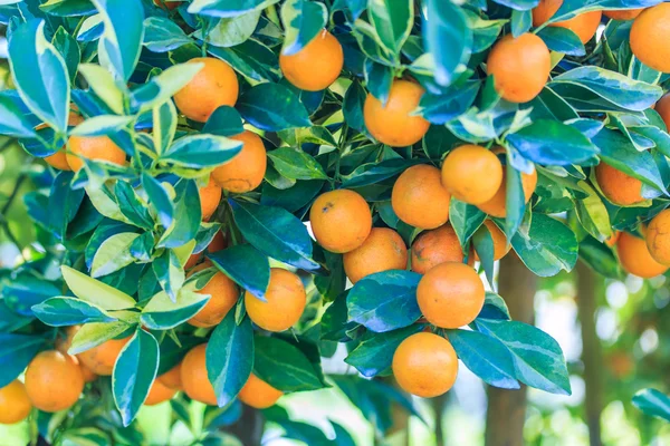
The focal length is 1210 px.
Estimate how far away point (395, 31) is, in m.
0.799
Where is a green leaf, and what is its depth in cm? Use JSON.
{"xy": [604, 90], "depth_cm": 87.6}
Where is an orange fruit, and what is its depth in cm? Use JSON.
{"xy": [519, 67], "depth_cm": 81.4}
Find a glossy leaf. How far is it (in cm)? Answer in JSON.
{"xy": [230, 357], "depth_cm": 93.6}
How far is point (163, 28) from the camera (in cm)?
87.1
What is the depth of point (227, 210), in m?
0.971
